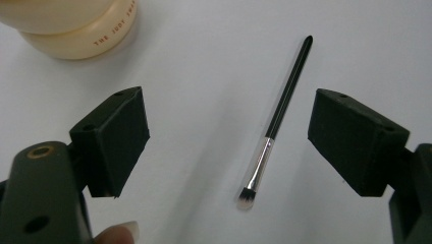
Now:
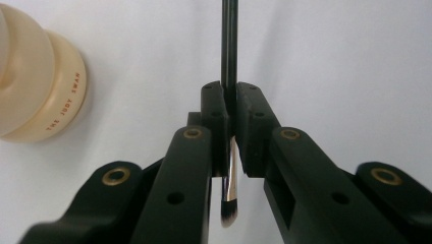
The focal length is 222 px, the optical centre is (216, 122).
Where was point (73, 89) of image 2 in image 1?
[128, 13]
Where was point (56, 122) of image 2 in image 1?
[105, 38]
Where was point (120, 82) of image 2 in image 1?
[169, 21]
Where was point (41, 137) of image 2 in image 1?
[83, 51]
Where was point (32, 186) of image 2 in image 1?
[56, 104]
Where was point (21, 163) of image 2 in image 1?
[47, 81]
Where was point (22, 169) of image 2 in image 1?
[47, 87]
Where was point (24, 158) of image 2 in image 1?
[52, 76]
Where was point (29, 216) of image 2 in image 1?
[47, 133]
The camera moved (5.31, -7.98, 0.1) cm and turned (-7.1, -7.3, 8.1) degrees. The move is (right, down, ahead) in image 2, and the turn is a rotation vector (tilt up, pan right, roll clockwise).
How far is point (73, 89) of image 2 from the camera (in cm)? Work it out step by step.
Match in image 1: (128, 13)
Lens distortion: small
Without the rotation = (128, 13) rotated by (7.1, 7.3, -8.1) degrees = (138, -5)
Parallax in y = -5 − 89 = -94 px
Pixels from centre = -5 − 122 = -127 px
Depth = (focal length × move down − pixels from centre × move ahead) ÷ parallax = (222 × (-7.98) − (-127) × 0.1) ÷ (-94) = (-1771.56 − (-12.7)) ÷ (-94) = -1758.86 ÷ (-94) = 18.7 cm
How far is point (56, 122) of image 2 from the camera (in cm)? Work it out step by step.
Match in image 1: (105, 38)
Lens distortion: small
Without the rotation = (105, 38) rotated by (7.1, 7.3, -8.1) degrees = (121, 26)
Parallax in y = 26 − 122 = -96 px
Pixels from centre = 26 − 122 = -96 px
Depth = (focal length × move down − pixels from centre × move ahead) ÷ parallax = (222 × (-7.98) − (-96) × 0.1) ÷ (-96) = (-1771.56 − (-9.6)) ÷ (-96) = -1761.96 ÷ (-96) = 18.4 cm
